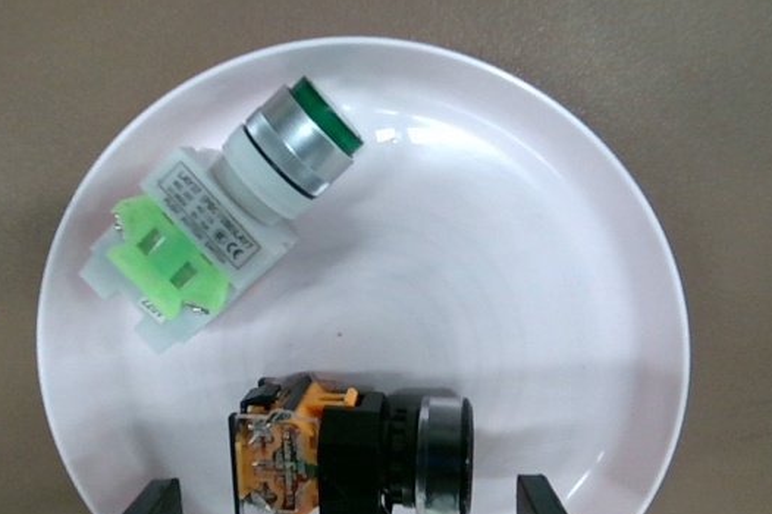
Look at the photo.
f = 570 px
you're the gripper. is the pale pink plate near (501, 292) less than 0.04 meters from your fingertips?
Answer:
no
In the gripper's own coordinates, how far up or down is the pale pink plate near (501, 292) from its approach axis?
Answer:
up: 0.055 meters
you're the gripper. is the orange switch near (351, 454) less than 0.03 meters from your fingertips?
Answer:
yes
